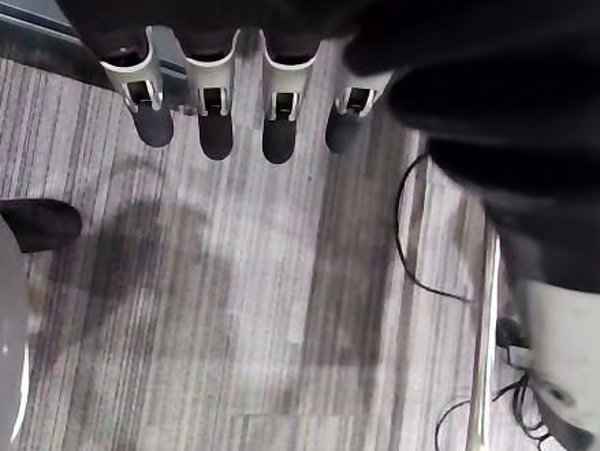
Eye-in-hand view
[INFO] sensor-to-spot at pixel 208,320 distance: 63.0 centimetres
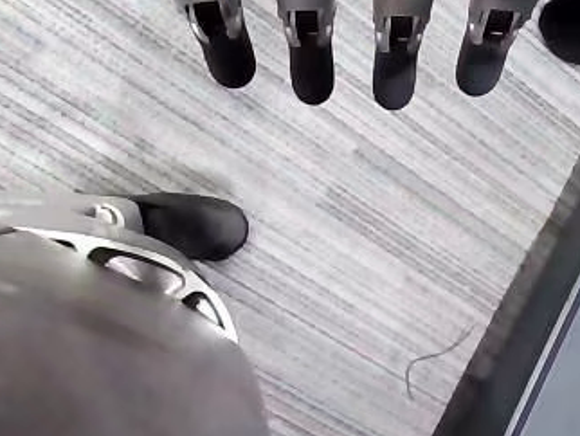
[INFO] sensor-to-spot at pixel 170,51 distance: 57.3 centimetres
